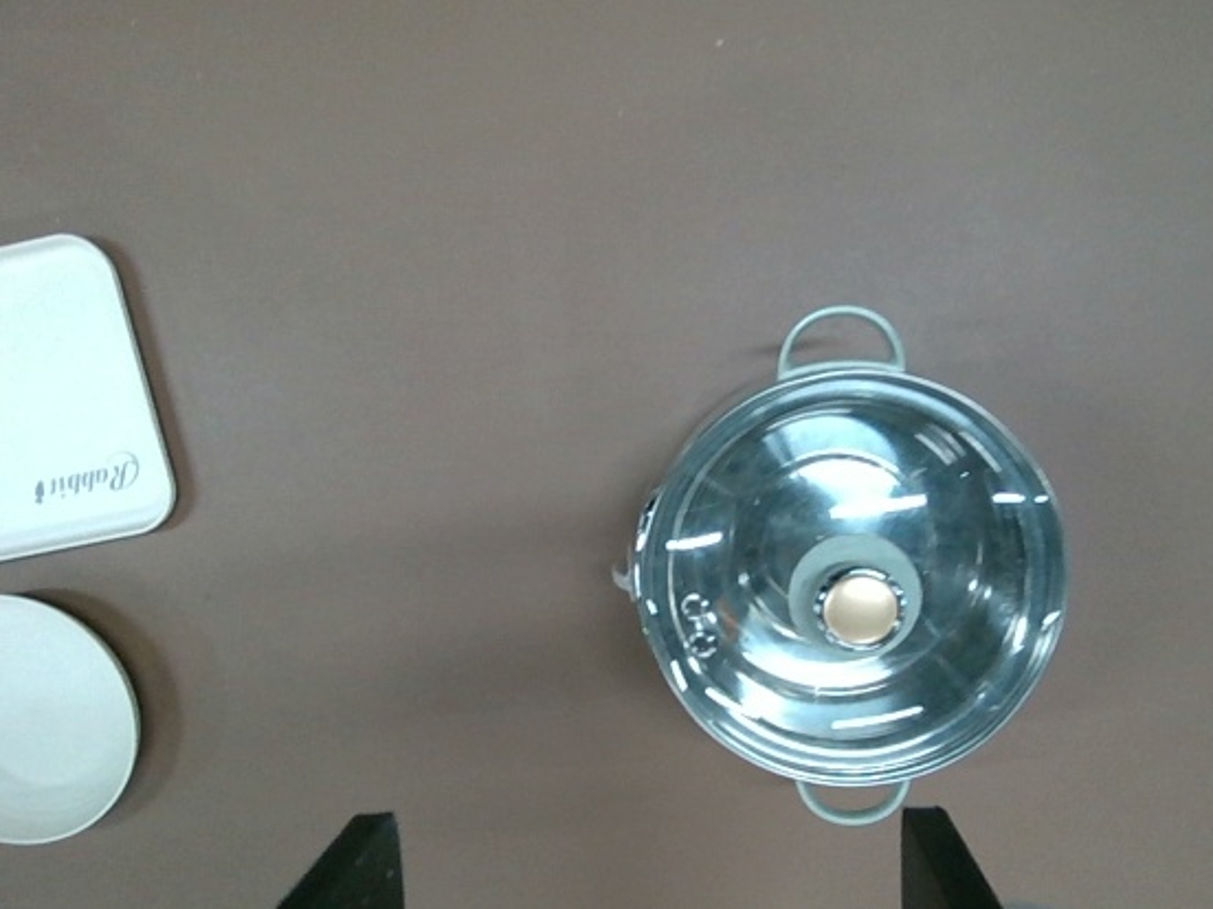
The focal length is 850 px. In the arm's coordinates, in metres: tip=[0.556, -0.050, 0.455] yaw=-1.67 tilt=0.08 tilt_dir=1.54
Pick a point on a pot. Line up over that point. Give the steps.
Pot: pixel (842, 578)
Where the gripper would land: (736, 527)
Gap right in the picture ≈ 0.060 m
Gap up in the picture ≈ -0.007 m
Picture right, in the arm's axes = (cos(yaw), sin(yaw)) = (cos(-1.67), sin(-1.67)) = (-0.099, -0.995)
Picture up, in the arm's axes = (-sin(yaw), cos(yaw)) = (0.995, -0.099)
Move = gap right × picture right + gap up × picture up = 0.060 × (-0.099, -0.995) + (-0.007) × (0.995, -0.099) = (-0.013, -0.059) m
Target = tip + move = (0.556, -0.050) + (-0.013, -0.059) = (0.543, -0.109) m
Length of the move = √((-0.013)² + (-0.059)²) = 0.060 m
Lined up before moving (within 0.02 m)? 0.060 ≥ 0.02, so no
